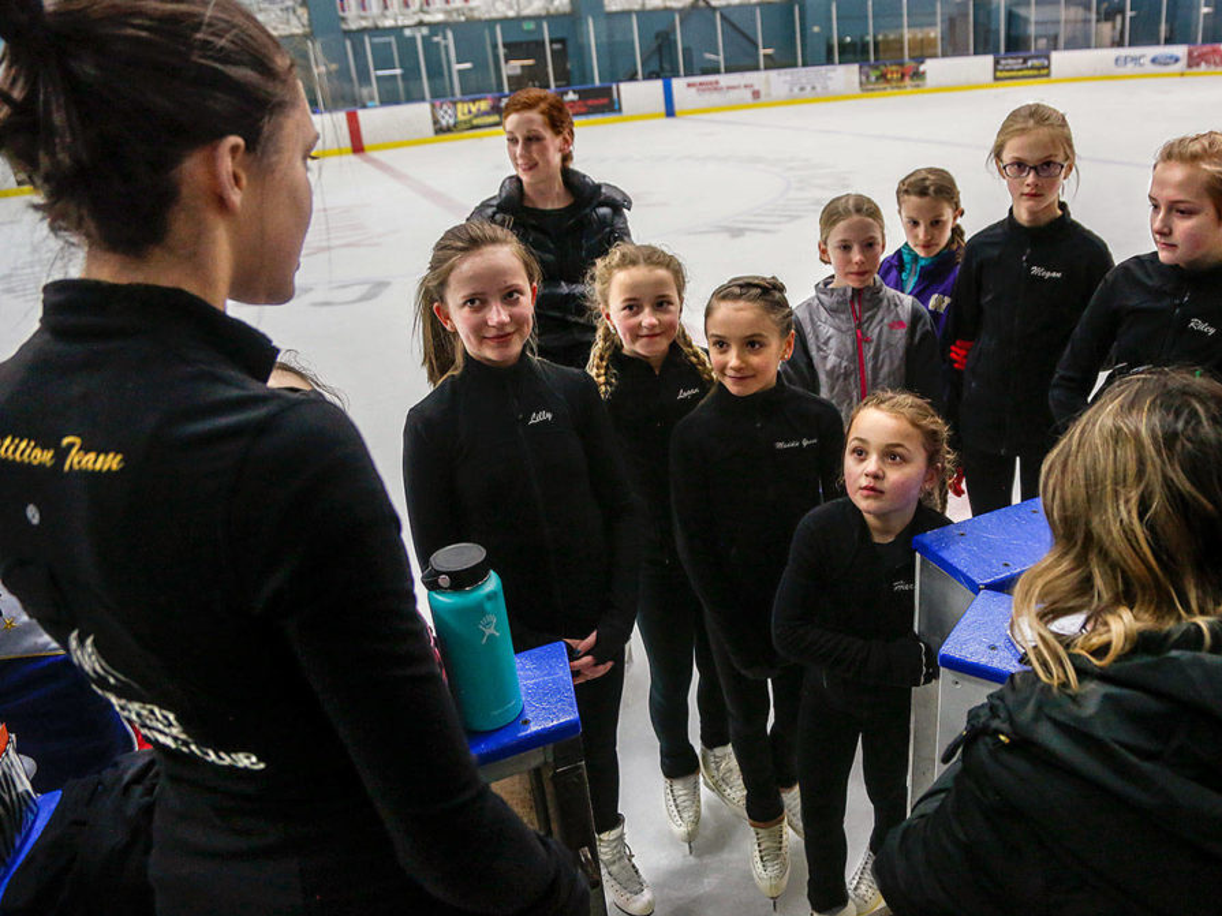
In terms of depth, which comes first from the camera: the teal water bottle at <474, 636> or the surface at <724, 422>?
The teal water bottle at <474, 636>
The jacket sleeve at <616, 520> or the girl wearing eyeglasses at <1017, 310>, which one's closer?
The jacket sleeve
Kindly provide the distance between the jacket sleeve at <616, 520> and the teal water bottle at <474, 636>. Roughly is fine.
~2 feet
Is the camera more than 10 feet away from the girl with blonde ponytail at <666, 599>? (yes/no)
No
